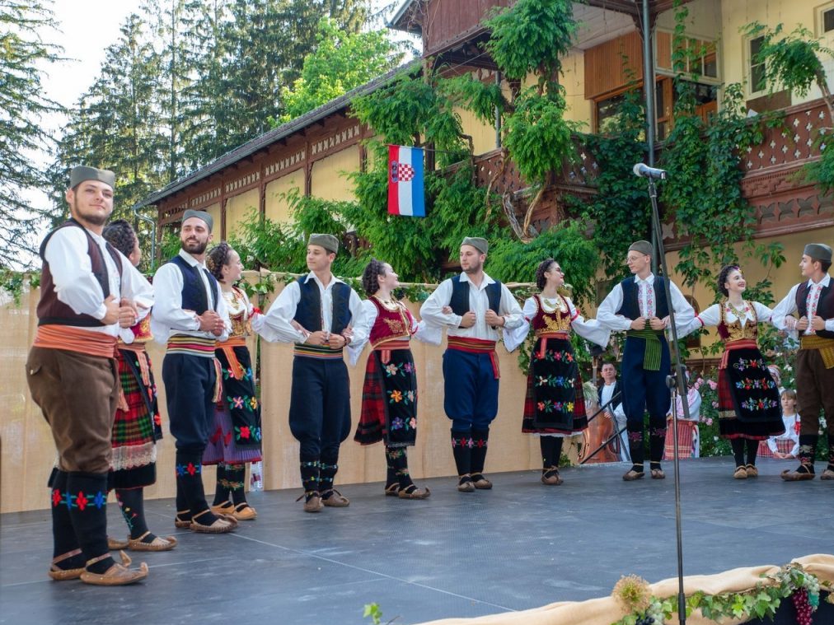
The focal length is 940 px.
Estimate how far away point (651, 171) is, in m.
3.142
